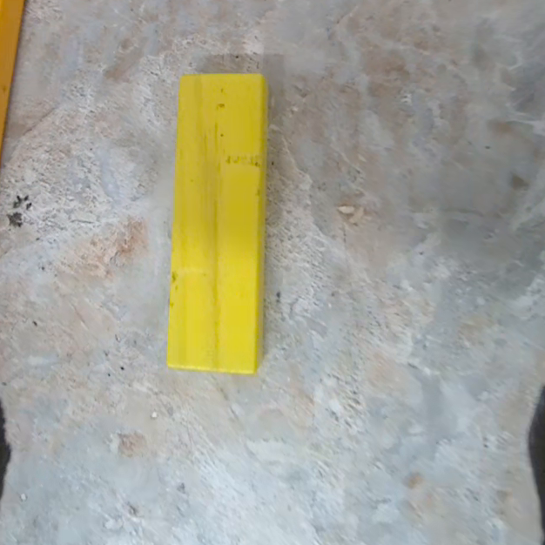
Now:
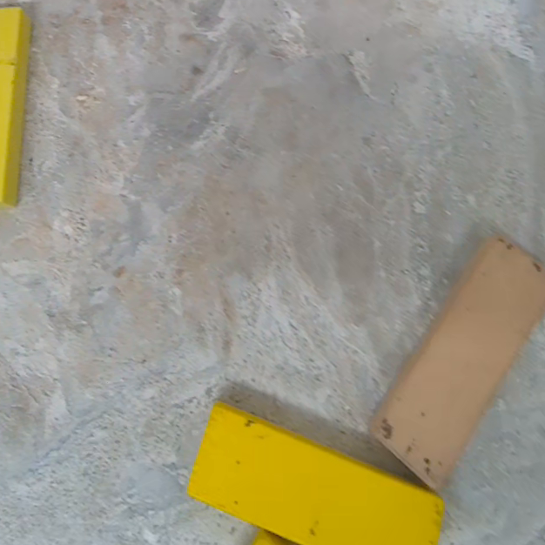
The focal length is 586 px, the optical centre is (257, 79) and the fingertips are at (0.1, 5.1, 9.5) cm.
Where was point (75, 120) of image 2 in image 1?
[337, 242]
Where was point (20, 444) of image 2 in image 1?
out of view
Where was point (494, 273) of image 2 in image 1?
out of view
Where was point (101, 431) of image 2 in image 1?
out of view
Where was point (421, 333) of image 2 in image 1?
out of view
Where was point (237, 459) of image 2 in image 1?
out of view
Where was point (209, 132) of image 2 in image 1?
[541, 284]
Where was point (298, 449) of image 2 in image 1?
out of view
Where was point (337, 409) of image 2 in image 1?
out of view
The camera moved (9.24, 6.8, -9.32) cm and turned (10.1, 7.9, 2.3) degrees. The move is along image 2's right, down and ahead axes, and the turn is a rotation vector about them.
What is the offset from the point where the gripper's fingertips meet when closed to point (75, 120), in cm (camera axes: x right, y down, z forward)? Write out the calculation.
Same point in image 1: (337, 242)
Lens distortion: small
Corrected for the turn = (337, 242) rotated by (-10.1, -7.9, -2.3) degrees = (267, 356)
Shift in y = 356 − 120 = 236 px
Pixels from centre = 356 − 79 = 277 px
Depth = (focal length × move down − pixels from centre × move ahead) ÷ shift = (586 × 6.8 − 277 × (-9.32)) ÷ 236 = (3984.8 − (-2581.64)) ÷ 236 = 6566.44 ÷ 236 = 27.8 cm
Right of the camera = (x − centre x) × depth ÷ focal length = (75 − 257) × 27.8 ÷ 586 = -8.6 cm
Down from the camera = (y − centre y) × depth ÷ focal length = (120 − 79) × 27.8 ÷ 586 = 1.9 cm
From the fingertips = (right, down, depth) − fingertips = (-8.6, 1.9, 27.8) − (0.1, 5.1, 9.5) = (-8.7, -3.2, 18.3) cm
Between the fingers? no
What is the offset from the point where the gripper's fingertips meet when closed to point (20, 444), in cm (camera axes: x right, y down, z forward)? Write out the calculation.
Same point in image 1: out of view, so can't triangulate
Depth by eye ≈ 23.8 cm
Right of the camera ≈ -9.6 cm
Down from the camera ≈ 13.8 cm
From the fingertips = (right, down, depth) − fingertips = (-9.6, 13.8, 23.8) − (0.1, 5.1, 9.5) = (-9.7, 8.7, 14.3) cm
Between the fingers? no
